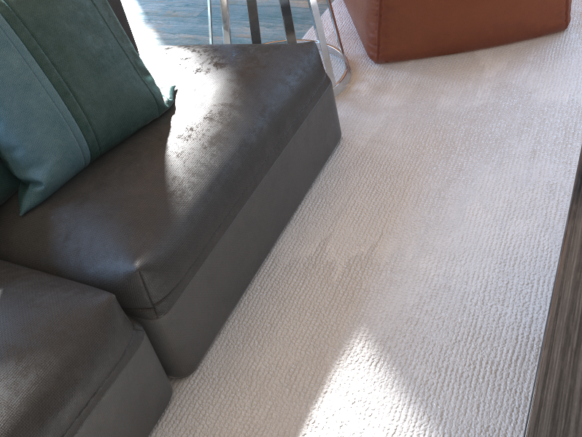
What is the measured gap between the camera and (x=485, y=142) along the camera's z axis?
2.02 m

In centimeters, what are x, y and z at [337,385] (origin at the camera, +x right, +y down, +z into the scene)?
(10, 36, 141)

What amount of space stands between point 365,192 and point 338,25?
1.16 m

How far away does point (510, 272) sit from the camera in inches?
62.8

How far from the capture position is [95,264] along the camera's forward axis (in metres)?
1.31

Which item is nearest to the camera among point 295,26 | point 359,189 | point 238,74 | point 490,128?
point 238,74

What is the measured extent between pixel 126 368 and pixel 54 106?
588mm

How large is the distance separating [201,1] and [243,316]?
6.97 feet

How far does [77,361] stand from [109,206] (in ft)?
1.21

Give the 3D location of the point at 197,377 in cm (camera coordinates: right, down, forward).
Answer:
(-22, 37, 148)

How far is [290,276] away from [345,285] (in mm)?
149

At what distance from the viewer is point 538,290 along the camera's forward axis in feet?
5.07

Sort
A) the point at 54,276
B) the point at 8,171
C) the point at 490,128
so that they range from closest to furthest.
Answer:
the point at 54,276, the point at 8,171, the point at 490,128

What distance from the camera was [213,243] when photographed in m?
1.48

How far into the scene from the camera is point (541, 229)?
1.70 m

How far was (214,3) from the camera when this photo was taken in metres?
3.19

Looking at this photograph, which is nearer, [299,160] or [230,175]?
[230,175]

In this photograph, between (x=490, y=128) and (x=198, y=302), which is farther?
(x=490, y=128)

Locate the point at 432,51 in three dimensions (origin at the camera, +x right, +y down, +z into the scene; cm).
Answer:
(53, -62, 245)

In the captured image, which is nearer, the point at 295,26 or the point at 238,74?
the point at 238,74

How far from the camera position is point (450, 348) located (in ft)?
4.75

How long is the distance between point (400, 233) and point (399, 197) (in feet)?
0.51

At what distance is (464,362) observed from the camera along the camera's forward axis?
142 cm
